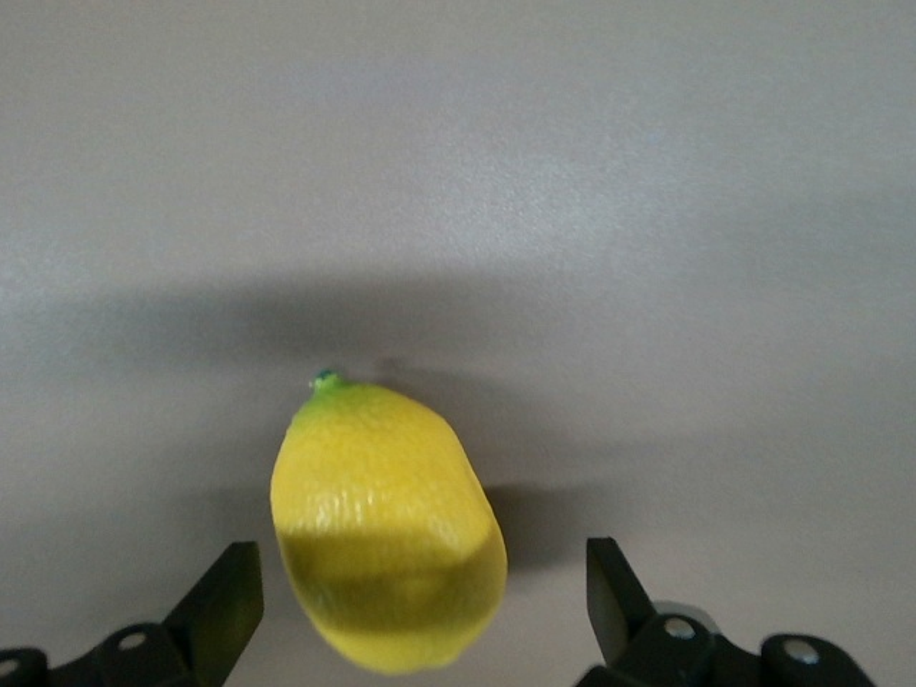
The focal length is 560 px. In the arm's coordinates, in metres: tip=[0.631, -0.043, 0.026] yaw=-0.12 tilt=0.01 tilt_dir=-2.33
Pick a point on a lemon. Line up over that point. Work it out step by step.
Lemon: pixel (388, 524)
Going straight down, the gripper lands at: (425, 547)
Gap right in the image ≈ -0.008 m
Gap up in the image ≈ 0.015 m
Image right, in the arm's axes = (cos(yaw), sin(yaw)) = (cos(-0.12), sin(-0.12)) = (0.993, -0.120)
Image up, in the arm's axes = (-sin(yaw), cos(yaw)) = (0.120, 0.993)
Move = gap right × image right + gap up × image up = -0.008 × (0.993, -0.120) + 0.015 × (0.120, 0.993) = (-0.006, 0.016) m
Target = tip + move = (0.631, -0.043) + (-0.006, 0.016) = (0.625, -0.027) m
Distance to move = √((-0.006)² + 0.016²) = 0.017 m
Lined up already (within 0.02 m)? 0.017 < 0.02, so yes
